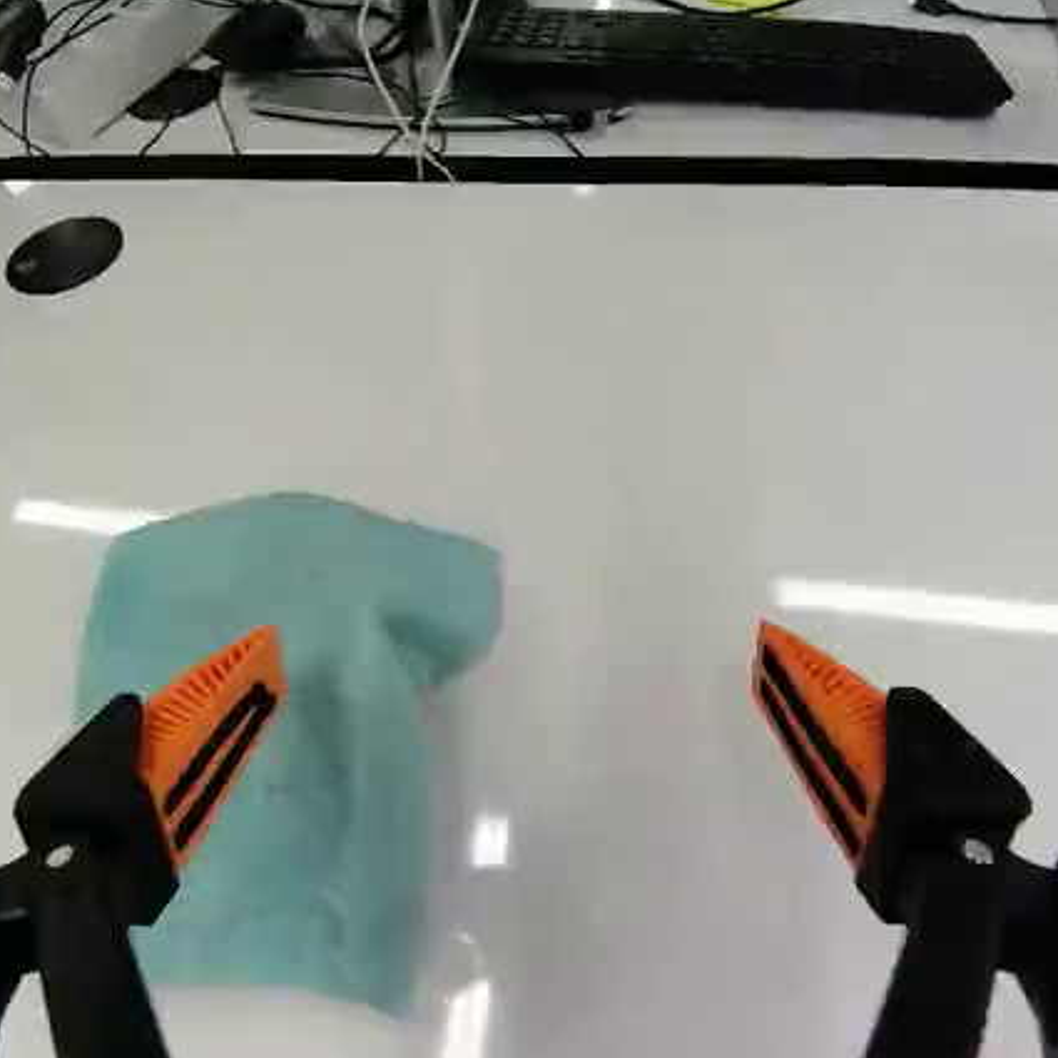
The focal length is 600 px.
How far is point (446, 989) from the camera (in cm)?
21.5
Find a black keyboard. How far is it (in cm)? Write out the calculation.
Pixel: (533, 56)
Edge pixels: (461, 54), (994, 68)
Size in the image = √((994 − 461)² + (68 − 54)²) = 533 px
True size ≈ 42.2 cm
Depth = focal length × true size ÷ size in the image = 600 × 42.2 ÷ 533 = 47.5 cm
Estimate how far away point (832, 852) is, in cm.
23.1
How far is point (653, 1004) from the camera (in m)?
0.21
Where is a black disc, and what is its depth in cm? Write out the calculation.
Pixel: (65, 255)
Edge pixels: (10, 283), (119, 228)
Size in the image = √((119 − 10)² + (283 − 228)²) = 122 px
True size ≈ 8.5 cm
Depth = focal length × true size ÷ size in the image = 600 × 8.5 ÷ 122 = 41.8 cm
